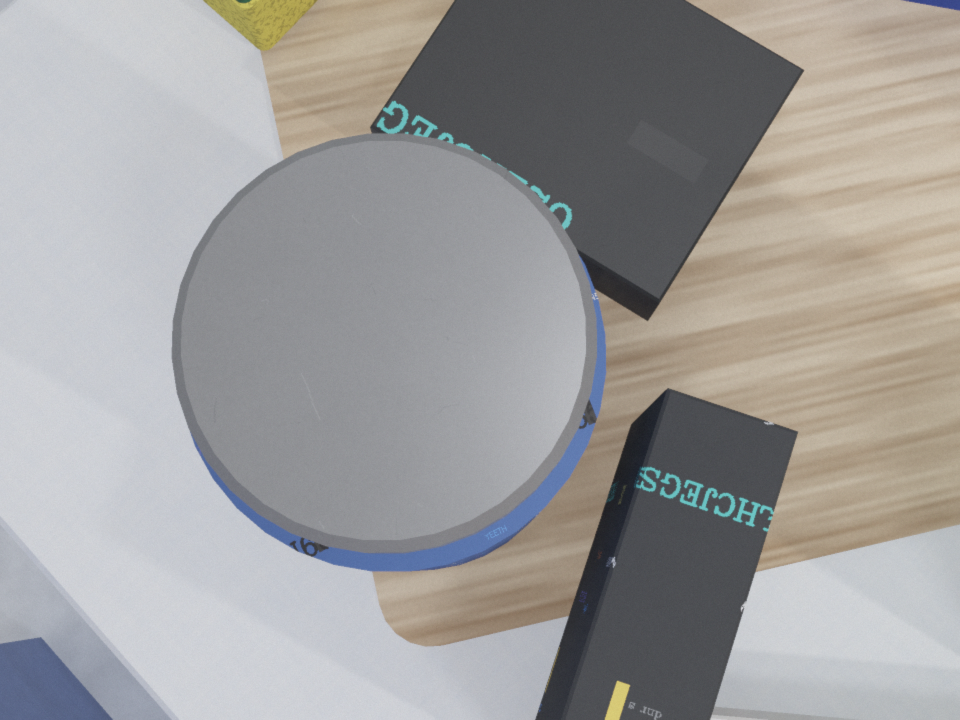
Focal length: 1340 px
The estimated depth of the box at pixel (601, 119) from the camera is 35 centimeters.
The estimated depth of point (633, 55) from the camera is 35 centimeters.
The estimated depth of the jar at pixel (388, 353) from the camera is 22 centimeters.
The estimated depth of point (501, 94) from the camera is 35 centimeters.
